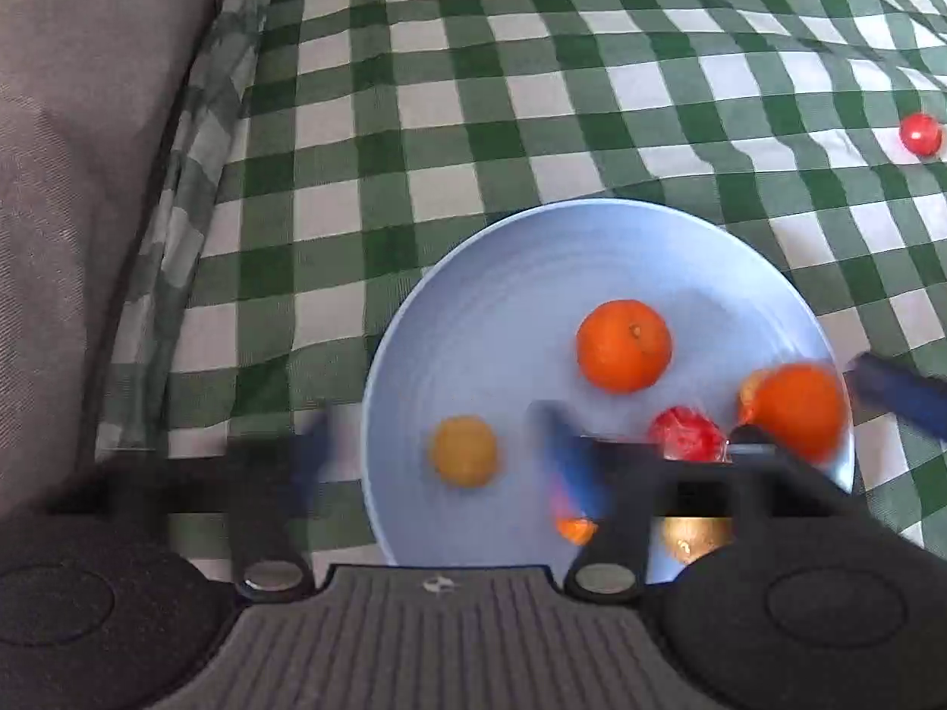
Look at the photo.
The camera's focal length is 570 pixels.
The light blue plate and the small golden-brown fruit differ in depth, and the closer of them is the small golden-brown fruit.
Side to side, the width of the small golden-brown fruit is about 0.03 metres.
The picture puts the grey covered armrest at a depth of 0.16 metres.
